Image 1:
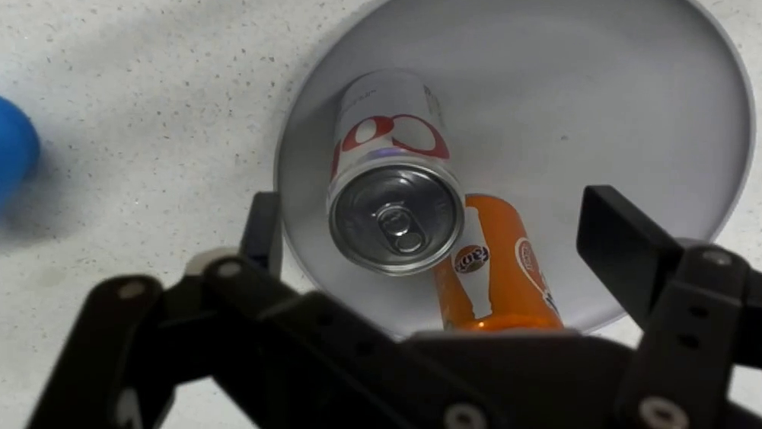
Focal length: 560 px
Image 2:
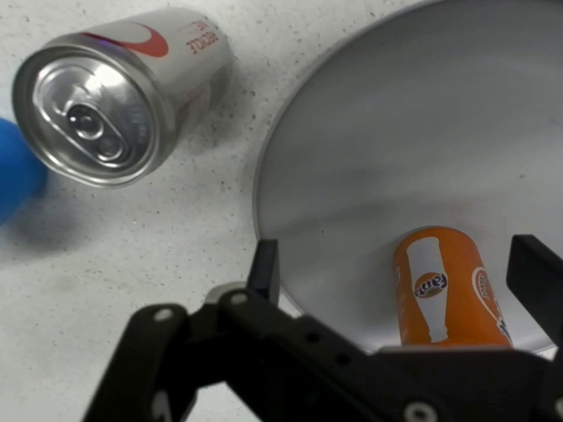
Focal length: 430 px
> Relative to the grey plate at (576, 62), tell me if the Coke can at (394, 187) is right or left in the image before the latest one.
Left.
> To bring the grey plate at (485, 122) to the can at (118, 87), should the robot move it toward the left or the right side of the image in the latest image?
Left.
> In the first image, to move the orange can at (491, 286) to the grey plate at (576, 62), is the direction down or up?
Up.
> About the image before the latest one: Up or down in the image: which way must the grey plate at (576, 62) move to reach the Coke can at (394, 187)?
Down.
